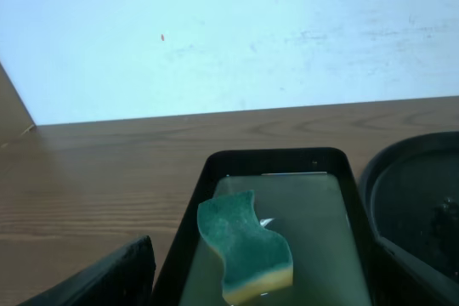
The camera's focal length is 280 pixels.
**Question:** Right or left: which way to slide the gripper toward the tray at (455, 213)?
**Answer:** right

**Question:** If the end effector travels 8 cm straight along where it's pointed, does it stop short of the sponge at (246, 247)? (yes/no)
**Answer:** Yes.

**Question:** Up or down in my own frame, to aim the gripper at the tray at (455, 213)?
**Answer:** down

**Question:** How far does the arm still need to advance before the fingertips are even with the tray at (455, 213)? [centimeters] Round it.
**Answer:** 18

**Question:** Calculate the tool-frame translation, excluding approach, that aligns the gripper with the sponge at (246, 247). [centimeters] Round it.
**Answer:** left: 1, down: 12

